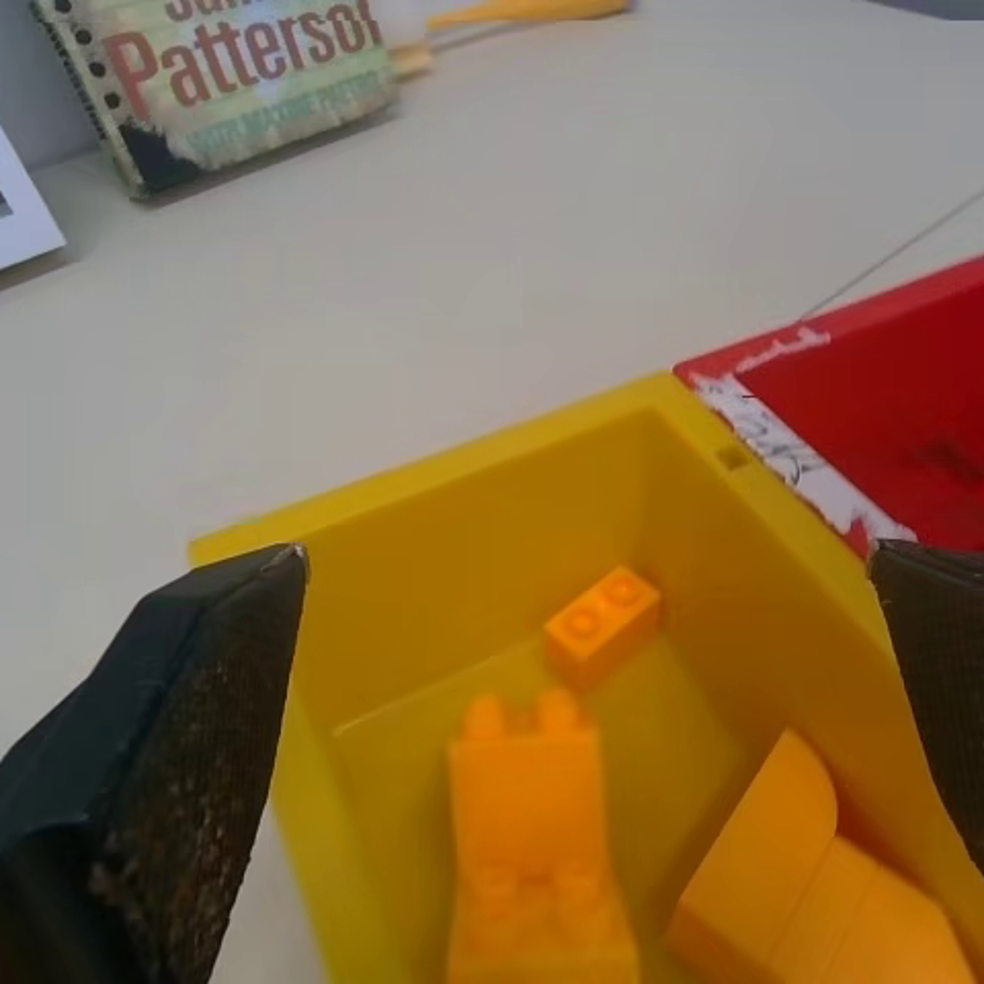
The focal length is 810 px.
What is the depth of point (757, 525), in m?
0.164
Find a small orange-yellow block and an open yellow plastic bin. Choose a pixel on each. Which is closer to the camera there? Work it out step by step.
Small orange-yellow block: at (605, 618), depth ≈ 20.9 cm
Open yellow plastic bin: at (730, 536), depth ≈ 17.5 cm
Comparison: 17.5 < 20.9
Closer: open yellow plastic bin
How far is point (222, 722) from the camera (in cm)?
7.3
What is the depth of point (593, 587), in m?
0.216
